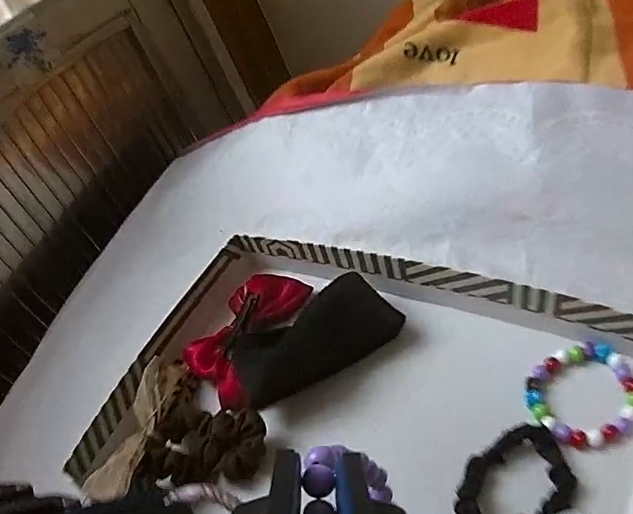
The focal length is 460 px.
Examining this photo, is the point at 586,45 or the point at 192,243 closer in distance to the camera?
the point at 586,45

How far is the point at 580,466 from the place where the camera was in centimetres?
19.3

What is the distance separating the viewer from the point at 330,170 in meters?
0.41

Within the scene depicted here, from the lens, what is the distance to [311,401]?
0.902 feet

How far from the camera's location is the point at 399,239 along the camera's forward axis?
0.35 m

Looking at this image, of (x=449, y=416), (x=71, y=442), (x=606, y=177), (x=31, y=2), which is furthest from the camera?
(x=31, y=2)

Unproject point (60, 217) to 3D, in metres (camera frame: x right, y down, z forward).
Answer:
(-0.336, -0.066, 0.542)

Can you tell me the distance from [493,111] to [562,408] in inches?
9.56

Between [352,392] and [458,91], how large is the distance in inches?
10.81

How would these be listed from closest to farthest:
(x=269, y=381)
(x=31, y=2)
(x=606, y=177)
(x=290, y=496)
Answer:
1. (x=290, y=496)
2. (x=269, y=381)
3. (x=606, y=177)
4. (x=31, y=2)

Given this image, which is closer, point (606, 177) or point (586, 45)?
point (606, 177)

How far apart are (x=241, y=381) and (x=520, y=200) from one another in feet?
0.77

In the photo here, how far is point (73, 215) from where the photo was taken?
558 millimetres

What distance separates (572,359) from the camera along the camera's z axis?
23.5 cm

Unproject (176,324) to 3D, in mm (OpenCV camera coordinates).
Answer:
(-104, 48, 328)

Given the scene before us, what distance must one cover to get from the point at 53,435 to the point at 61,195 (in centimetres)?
33.8

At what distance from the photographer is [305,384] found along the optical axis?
0.900ft

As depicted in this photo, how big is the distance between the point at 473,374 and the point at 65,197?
0.54 m

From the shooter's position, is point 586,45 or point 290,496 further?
point 586,45

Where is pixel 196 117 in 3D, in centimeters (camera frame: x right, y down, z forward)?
(-19.5, -23.9, 72.6)

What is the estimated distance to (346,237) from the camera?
370 millimetres

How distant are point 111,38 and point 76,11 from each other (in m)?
0.07

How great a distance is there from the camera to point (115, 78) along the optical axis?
0.58m
